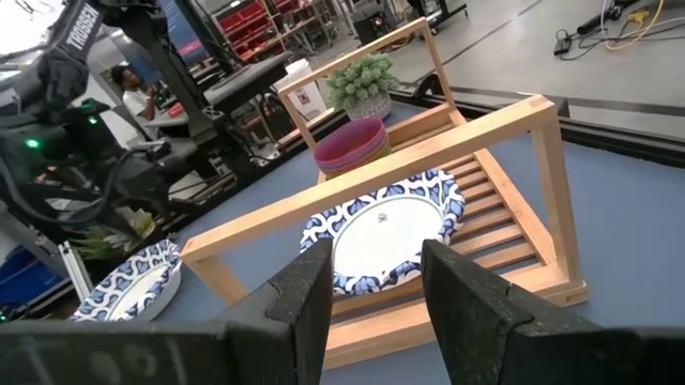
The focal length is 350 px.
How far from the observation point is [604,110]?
1.996 m

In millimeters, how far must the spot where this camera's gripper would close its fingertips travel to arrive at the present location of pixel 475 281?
38

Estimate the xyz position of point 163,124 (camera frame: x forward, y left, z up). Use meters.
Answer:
(1.326, 0.702, 0.271)

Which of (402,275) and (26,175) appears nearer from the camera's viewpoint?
(402,275)

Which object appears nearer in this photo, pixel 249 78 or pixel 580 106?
pixel 249 78

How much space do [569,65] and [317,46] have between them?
3.280 m

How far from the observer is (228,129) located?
738 millimetres

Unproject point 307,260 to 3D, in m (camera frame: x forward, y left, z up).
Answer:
(0.089, 0.010, -0.016)

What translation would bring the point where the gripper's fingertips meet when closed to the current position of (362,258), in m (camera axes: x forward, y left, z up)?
(0.238, -0.003, -0.043)

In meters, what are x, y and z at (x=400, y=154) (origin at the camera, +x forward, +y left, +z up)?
(0.212, -0.031, 0.025)

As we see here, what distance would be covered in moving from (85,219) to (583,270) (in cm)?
58.3

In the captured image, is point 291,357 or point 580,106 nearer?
point 291,357

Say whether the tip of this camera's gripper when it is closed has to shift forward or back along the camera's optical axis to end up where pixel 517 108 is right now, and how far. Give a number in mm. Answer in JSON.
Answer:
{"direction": "forward", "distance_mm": 83}

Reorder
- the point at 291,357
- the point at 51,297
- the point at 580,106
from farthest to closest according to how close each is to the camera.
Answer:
the point at 580,106 → the point at 51,297 → the point at 291,357

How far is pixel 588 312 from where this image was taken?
0.836ft

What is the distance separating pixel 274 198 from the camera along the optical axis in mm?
692

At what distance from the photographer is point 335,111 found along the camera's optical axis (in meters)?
0.851

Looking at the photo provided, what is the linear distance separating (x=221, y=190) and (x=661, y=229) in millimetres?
759

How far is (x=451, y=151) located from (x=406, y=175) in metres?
0.029

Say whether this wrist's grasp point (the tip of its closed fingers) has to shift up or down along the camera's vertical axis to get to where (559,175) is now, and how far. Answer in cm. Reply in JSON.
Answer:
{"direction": "up", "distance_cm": 3.0}

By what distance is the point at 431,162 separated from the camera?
0.660 feet

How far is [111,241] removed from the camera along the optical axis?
648mm

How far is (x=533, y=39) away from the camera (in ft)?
10.518

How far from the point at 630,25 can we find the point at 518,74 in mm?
823

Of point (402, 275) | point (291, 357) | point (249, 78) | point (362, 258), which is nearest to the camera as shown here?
point (291, 357)

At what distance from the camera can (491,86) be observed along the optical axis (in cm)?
284.8

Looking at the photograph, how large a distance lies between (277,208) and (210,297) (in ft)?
1.066
